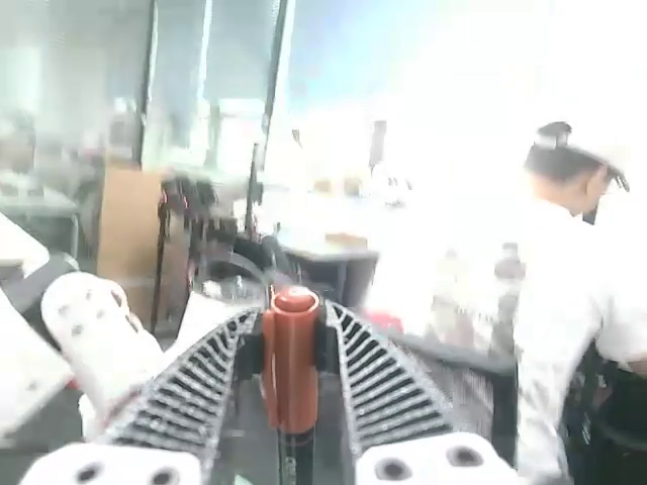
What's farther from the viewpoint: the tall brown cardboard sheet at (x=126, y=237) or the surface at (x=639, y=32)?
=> the tall brown cardboard sheet at (x=126, y=237)
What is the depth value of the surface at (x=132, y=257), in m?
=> 2.35 m
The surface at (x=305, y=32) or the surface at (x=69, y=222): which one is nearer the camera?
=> the surface at (x=69, y=222)
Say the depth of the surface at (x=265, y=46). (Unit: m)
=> 2.77 m
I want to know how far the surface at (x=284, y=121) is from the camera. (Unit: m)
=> 2.84 m
